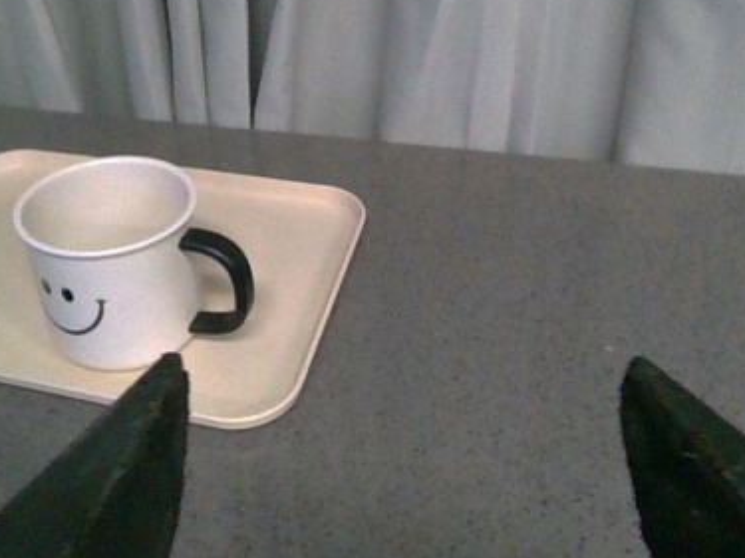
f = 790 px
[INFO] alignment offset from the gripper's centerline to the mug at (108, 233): left: 14.6 centimetres, down: 17.9 centimetres
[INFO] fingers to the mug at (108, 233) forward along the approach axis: 31.8 centimetres
